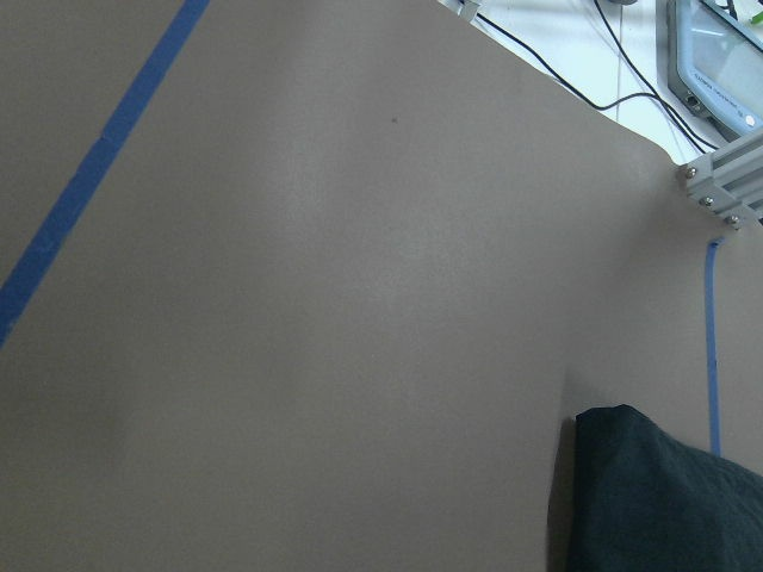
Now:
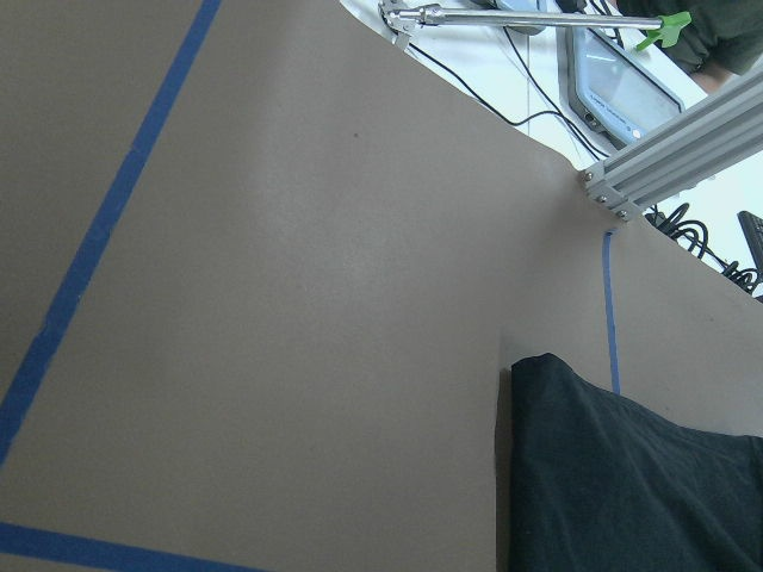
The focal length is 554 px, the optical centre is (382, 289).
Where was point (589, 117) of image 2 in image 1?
[692, 100]
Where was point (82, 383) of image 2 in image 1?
[2, 438]
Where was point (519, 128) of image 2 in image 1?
[605, 112]
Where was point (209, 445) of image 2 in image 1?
[164, 521]
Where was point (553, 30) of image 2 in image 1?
[652, 0]
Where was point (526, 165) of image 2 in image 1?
[611, 158]
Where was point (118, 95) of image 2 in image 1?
[91, 71]
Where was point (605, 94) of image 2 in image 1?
[712, 74]
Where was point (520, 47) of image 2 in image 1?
[611, 18]
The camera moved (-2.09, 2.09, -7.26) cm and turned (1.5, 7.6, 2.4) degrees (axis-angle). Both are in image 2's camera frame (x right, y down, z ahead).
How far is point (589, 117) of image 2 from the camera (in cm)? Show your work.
In image 1: (692, 100)
Lens distortion: small
Corrected for the turn = (692, 100) rotated by (-1.5, -7.6, -2.4) degrees = (592, 116)
Parallax in x = 592 − 589 = 3 px, too small to triangulate
Depth ≈ 82.8 cm
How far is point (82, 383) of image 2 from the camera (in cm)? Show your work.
In image 1: (2, 438)
Lens distortion: small
Corrected for the turn = (2, 438) rotated by (-1.5, -7.6, -2.4) degrees = (-114, 490)
Parallax in x = -114 − 82 = -196 px
Pixels from centre = -114 − 382 = -496 px
Depth = (focal length × move right − pixels from centre × move ahead) / parallax = (554 × (-2.09) − (-496) × (-7.26)) / (-196) = (-1157.86 − 3600.96) / (-196) = -4758.82 / (-196) = 24.3 cm
